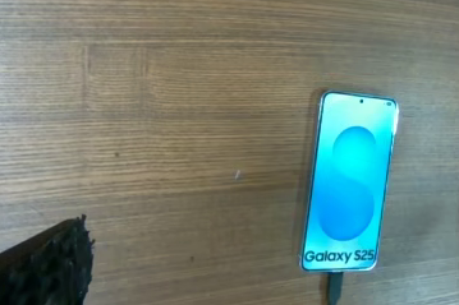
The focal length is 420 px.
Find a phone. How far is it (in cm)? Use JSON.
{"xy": [358, 116], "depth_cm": 33.6}
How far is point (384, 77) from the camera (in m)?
0.352
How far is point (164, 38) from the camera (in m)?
0.288
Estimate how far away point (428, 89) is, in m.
0.370
